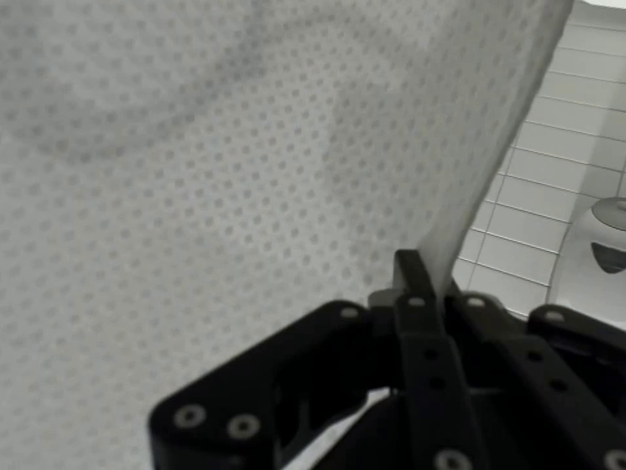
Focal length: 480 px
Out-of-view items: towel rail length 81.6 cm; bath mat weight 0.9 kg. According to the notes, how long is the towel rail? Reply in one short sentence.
The towel rail is 81.6 cm long.
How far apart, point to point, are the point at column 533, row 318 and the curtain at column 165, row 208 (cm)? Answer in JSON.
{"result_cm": 13.2}
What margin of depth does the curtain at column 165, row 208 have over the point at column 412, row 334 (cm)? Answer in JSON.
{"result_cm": 7.8}
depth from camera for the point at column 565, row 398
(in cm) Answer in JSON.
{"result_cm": 8.3}
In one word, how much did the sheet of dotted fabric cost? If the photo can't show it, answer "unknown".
Unknown
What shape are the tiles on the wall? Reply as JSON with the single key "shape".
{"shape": "rectangular"}
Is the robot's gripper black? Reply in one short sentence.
Yes, the gripper is black.
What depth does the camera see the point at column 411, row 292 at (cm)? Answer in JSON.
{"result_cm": 13.3}
